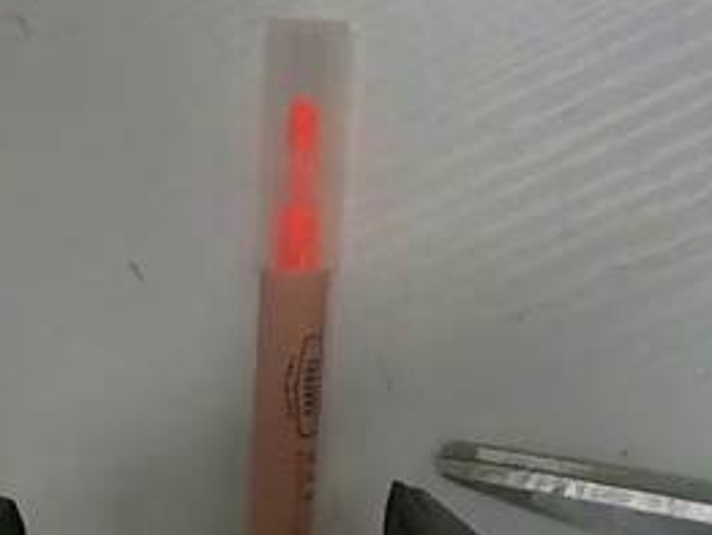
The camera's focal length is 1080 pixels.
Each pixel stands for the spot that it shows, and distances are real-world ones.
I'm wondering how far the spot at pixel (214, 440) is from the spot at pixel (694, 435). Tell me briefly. ~80 mm
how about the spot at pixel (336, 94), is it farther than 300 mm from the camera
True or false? False.
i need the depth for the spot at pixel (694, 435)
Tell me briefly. 181 mm.
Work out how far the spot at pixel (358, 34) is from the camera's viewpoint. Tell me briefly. 175 mm.
